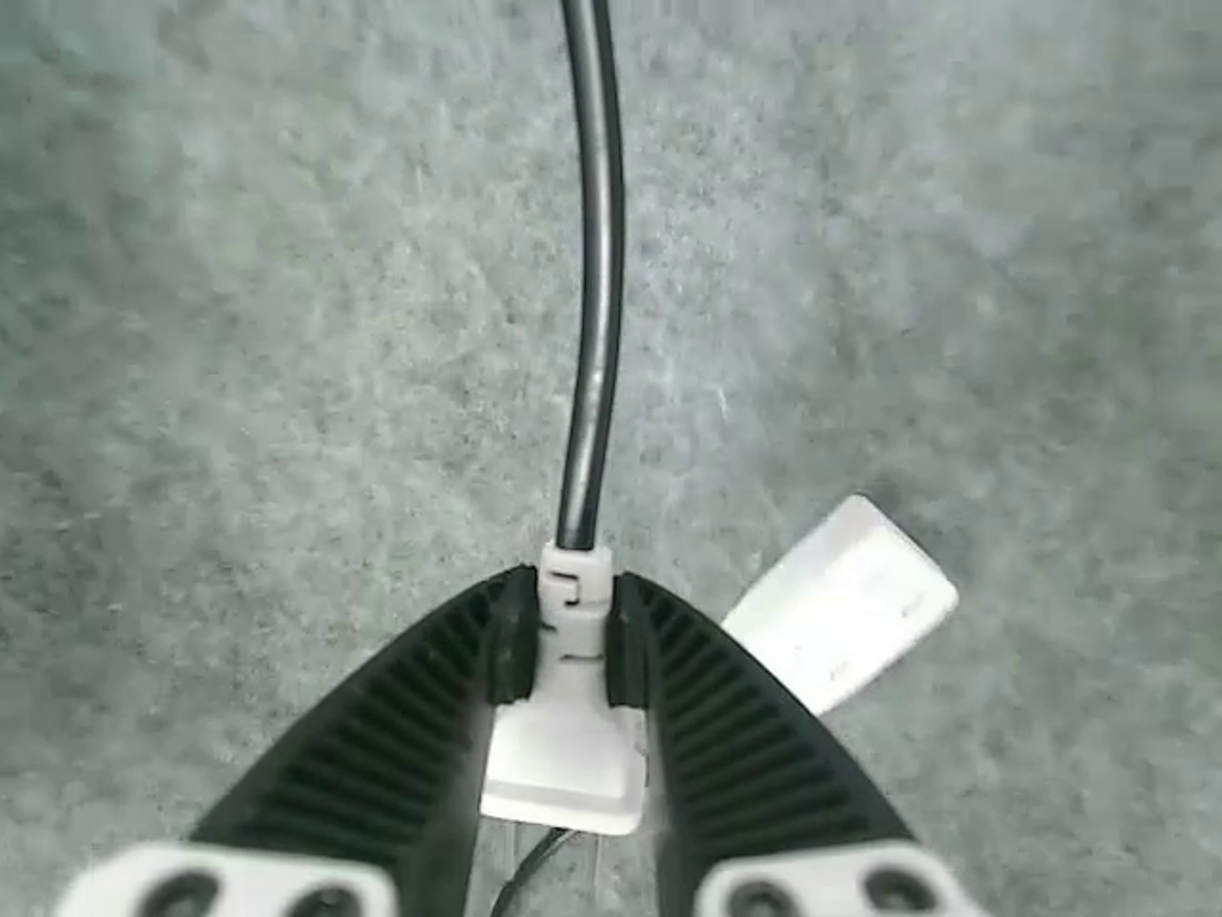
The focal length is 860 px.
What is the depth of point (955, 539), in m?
0.208
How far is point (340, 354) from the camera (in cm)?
19.0
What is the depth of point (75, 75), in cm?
17.1
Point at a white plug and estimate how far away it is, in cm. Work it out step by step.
Pixel: (854, 597)
Opposite edges: (788, 554), (894, 659)
Apparent size = sqrt((894 - 788)^2 + (659 - 554)^2) = 149 px
Actual size: about 3.3 cm
Distance = focal length * actual size / apparent size = 860 * 3.3 / 149 = 19.0 cm
